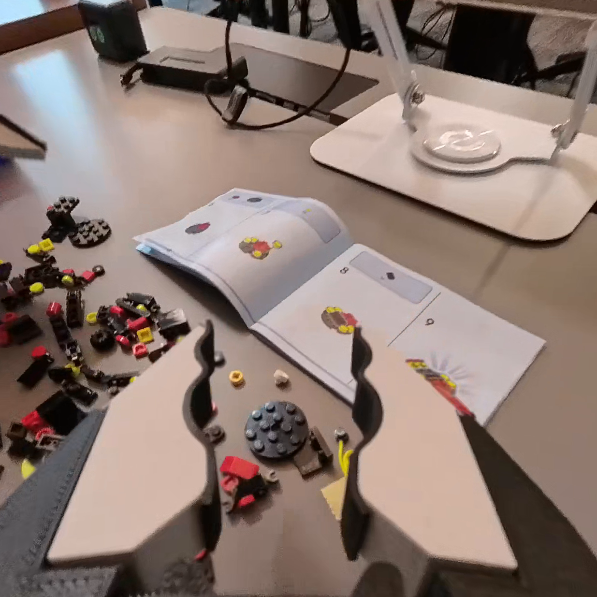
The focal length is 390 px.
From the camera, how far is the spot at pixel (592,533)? ~0.152 m
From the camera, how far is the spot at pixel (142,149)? ~0.411 m
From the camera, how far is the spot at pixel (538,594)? ~0.052 m
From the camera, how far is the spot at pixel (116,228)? ~0.319 m
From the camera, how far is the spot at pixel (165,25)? ~0.703 m
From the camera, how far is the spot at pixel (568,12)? ~0.216 m
